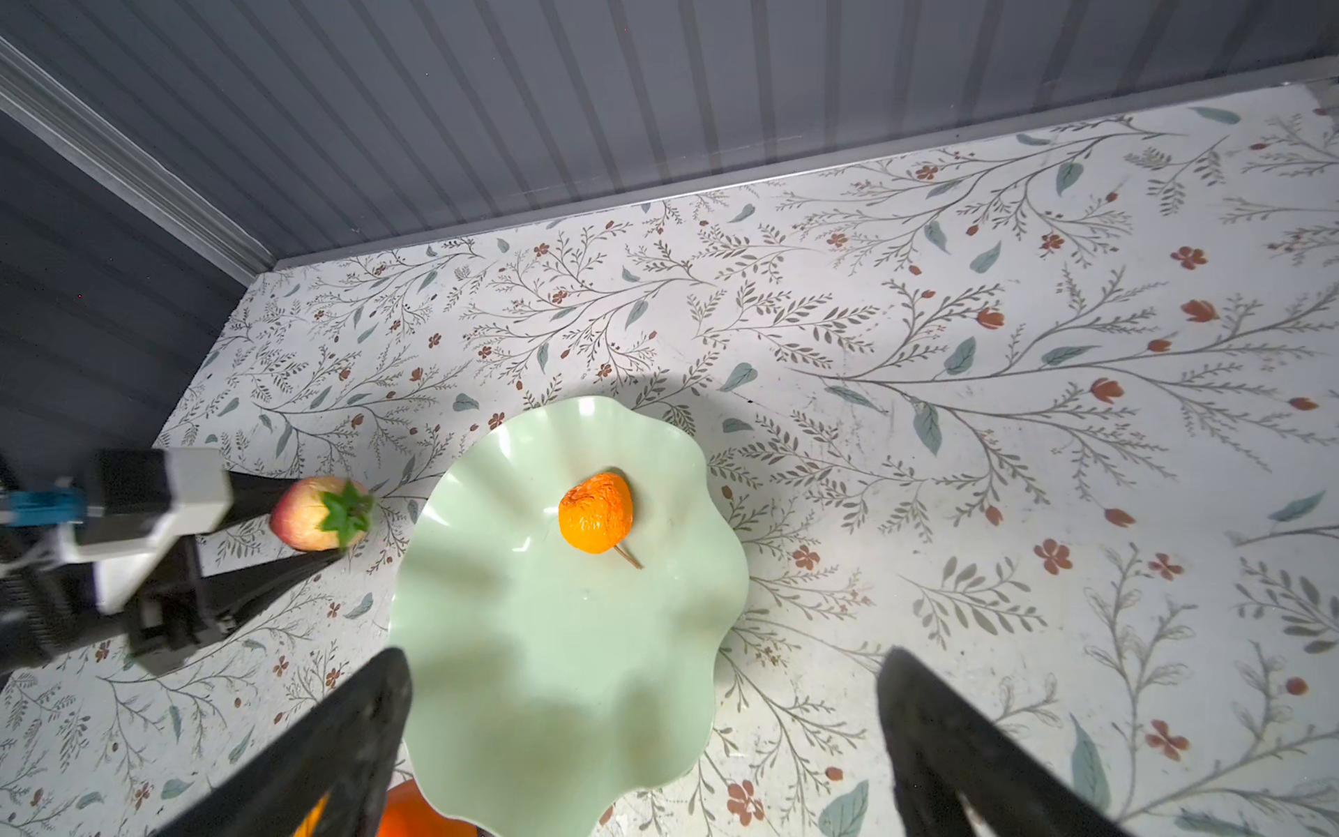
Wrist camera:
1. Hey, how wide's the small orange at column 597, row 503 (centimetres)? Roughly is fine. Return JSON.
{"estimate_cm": 5}
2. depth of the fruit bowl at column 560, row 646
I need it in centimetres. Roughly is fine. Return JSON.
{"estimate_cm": 31}
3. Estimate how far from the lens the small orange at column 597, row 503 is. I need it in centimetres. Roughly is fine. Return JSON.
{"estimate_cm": 30}
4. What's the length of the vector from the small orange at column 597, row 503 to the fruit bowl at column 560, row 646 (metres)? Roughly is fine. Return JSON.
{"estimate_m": 0.10}
